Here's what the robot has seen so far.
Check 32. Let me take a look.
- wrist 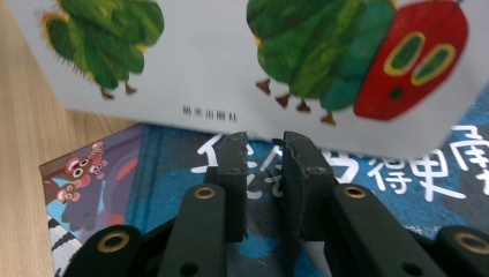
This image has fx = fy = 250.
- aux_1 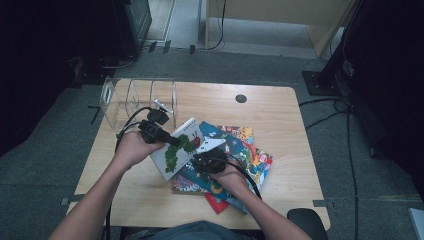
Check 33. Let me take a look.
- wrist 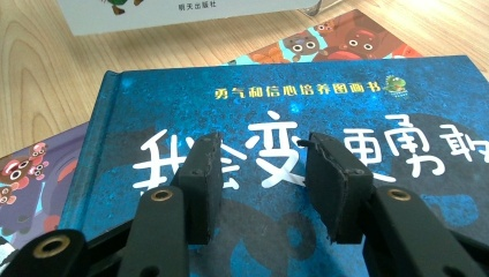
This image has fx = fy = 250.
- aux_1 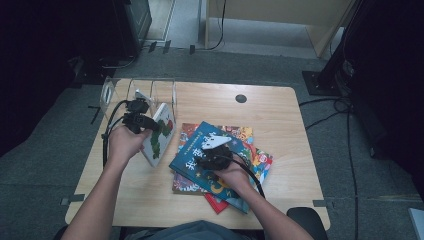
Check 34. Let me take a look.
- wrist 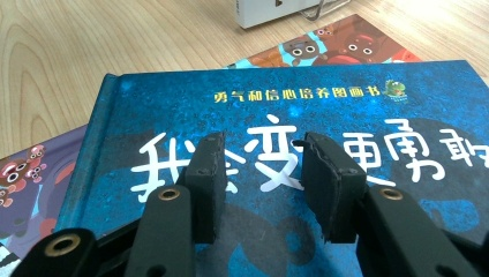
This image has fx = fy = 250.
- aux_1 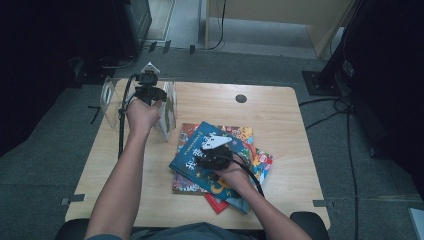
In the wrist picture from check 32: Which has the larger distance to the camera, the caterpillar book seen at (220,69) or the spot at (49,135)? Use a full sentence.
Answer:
Of the pair the caterpillar book seen at (220,69) and the spot at (49,135), the one farther out is the spot at (49,135).
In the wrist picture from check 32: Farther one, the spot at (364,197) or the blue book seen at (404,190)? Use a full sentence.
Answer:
Out of the spot at (364,197) and the blue book seen at (404,190), the one further from the camera is the blue book seen at (404,190).
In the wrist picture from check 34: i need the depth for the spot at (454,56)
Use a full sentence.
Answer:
In camera coordinates, the spot at (454,56) has a depth of 19.5 cm.
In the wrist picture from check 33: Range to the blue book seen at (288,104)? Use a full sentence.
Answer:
From the lens, the blue book seen at (288,104) is about 13.2 cm away.
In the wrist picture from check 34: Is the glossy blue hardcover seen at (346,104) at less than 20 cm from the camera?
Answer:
Yes.
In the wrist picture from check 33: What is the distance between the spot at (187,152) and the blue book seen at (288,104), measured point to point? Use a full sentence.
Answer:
The distance separating the spot at (187,152) and the blue book seen at (288,104) is roughly 5.8 cm.
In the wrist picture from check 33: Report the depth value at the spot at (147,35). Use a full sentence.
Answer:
The estimated depth of the spot at (147,35) from the camera is 20.7 cm.
